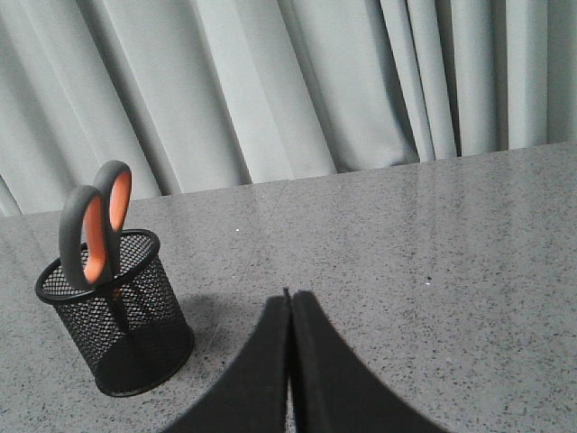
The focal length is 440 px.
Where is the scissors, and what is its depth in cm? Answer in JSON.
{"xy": [96, 207], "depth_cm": 25.8}
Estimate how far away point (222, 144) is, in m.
0.663
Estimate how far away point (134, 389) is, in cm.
33.1
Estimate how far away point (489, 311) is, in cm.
32.6
